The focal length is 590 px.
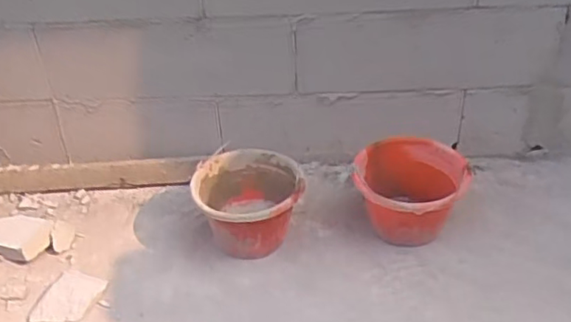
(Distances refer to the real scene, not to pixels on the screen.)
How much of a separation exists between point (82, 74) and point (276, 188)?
0.532 m

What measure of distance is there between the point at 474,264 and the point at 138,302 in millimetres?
703

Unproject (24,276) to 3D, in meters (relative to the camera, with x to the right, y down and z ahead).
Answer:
(-0.548, 0.243, 1.242)

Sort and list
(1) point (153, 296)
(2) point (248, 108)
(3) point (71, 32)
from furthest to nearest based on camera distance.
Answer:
(2) point (248, 108) → (3) point (71, 32) → (1) point (153, 296)

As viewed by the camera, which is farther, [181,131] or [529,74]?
[181,131]

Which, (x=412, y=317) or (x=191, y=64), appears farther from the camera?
(x=191, y=64)

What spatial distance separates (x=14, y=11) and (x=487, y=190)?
3.931ft

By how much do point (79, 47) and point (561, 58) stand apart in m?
1.080

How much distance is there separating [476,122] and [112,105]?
893mm

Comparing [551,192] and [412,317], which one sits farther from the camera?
[551,192]

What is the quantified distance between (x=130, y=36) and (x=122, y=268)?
51.1 centimetres

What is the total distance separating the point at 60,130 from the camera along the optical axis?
1.501 metres

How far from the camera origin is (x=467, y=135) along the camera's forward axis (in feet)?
4.768

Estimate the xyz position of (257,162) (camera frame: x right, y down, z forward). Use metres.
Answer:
(-0.063, 0.004, 1.336)

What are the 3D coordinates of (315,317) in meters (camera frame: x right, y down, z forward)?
(0.059, 0.312, 1.176)

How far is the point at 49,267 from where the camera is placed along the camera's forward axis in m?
1.264

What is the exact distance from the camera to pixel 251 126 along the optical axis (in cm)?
148.6

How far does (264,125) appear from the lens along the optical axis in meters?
1.482

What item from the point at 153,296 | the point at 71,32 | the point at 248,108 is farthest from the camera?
the point at 248,108

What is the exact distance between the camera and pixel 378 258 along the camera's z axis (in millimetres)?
1294

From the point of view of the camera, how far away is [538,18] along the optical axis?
1.234 meters

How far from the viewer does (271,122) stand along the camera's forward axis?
1.476m

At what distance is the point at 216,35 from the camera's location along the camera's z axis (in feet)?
4.342
